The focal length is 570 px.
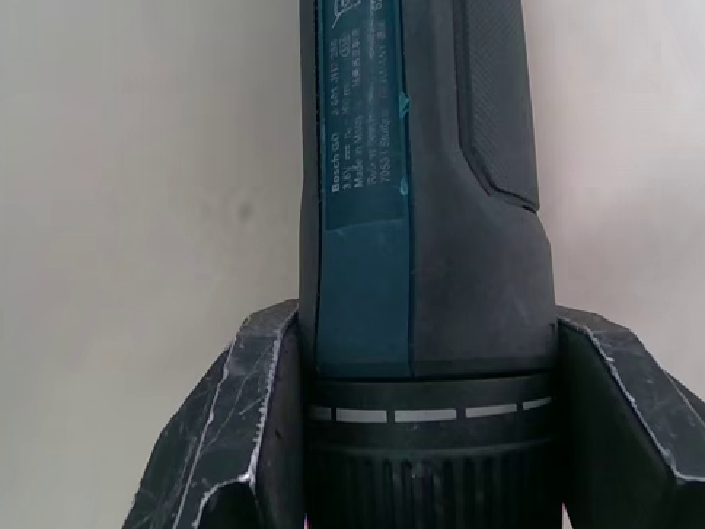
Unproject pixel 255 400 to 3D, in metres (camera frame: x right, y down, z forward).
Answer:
(-0.011, 0.016, 0.068)

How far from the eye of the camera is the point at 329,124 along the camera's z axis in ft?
0.261

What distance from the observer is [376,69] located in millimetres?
76

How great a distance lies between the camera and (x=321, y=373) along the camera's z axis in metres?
0.077

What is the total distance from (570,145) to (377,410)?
0.207 ft

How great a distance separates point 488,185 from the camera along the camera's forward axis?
74mm

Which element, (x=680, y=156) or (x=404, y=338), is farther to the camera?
(x=680, y=156)

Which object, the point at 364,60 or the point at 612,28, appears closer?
the point at 364,60

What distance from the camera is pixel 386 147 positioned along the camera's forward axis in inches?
2.94

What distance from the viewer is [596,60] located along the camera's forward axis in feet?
0.346

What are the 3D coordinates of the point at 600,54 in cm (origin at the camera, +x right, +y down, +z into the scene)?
(4.7, -4.0, 10.5)

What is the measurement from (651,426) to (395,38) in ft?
0.185

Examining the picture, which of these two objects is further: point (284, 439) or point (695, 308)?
point (695, 308)

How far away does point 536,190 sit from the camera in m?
0.079

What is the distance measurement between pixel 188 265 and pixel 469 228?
5.7 centimetres

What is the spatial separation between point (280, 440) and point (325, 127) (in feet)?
0.137

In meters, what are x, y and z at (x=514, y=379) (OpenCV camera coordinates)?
(0.021, 0.015, 0.073)

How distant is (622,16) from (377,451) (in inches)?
3.64

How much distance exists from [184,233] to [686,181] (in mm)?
93

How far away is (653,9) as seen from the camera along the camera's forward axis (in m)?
0.106

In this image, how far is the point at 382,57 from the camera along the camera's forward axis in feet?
0.249
